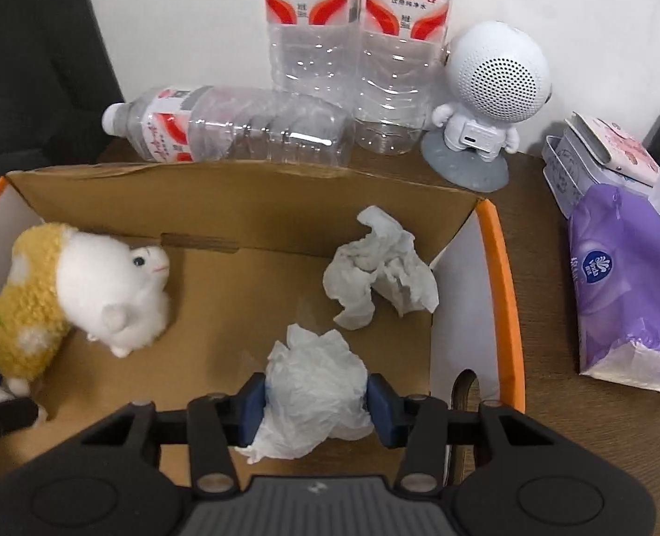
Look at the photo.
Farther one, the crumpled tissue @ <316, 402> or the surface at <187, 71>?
the surface at <187, 71>
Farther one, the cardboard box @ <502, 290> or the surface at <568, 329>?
the surface at <568, 329>
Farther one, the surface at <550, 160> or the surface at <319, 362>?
the surface at <550, 160>
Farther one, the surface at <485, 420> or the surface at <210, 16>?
the surface at <210, 16>
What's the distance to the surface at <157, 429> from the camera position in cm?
approximately 7.4 cm
